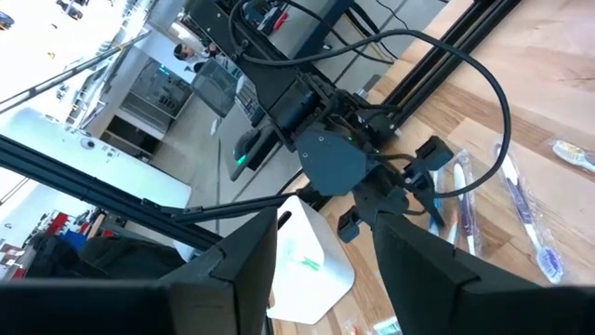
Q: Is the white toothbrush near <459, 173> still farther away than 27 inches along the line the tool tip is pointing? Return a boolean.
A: False
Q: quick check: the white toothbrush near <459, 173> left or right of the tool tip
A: Right
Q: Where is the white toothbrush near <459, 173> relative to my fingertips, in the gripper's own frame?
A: Right 8.6 inches, down 3.9 inches, forward 11.8 inches
